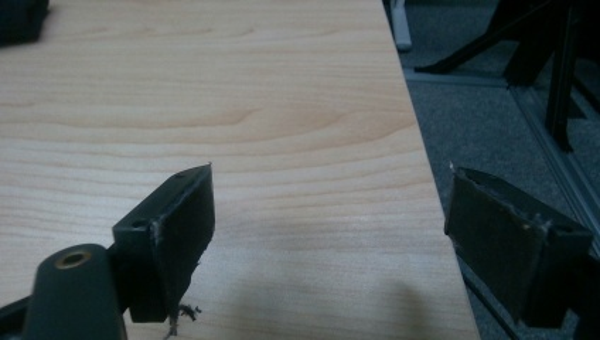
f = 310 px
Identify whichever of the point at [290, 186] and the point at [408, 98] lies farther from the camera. the point at [408, 98]
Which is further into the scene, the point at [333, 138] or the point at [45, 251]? the point at [333, 138]
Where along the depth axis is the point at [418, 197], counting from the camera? 141 mm
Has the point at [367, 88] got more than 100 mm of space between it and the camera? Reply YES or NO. YES
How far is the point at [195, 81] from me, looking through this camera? 198 mm
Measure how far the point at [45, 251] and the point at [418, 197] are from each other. 160 mm
